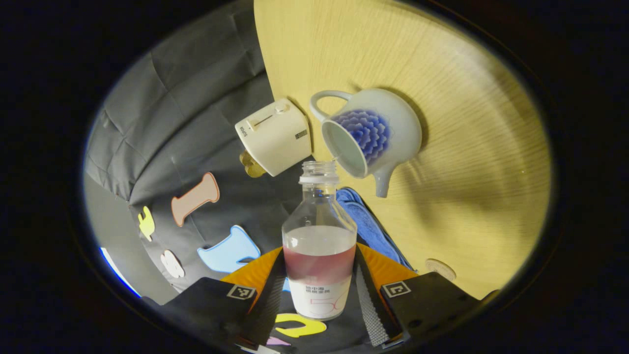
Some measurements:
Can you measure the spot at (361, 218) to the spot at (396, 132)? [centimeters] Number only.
37.2
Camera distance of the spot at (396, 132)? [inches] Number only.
4.2
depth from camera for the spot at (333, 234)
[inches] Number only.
4.3
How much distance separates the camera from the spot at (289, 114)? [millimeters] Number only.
334
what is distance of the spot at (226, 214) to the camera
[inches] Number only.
20.3
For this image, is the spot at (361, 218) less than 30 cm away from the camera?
no
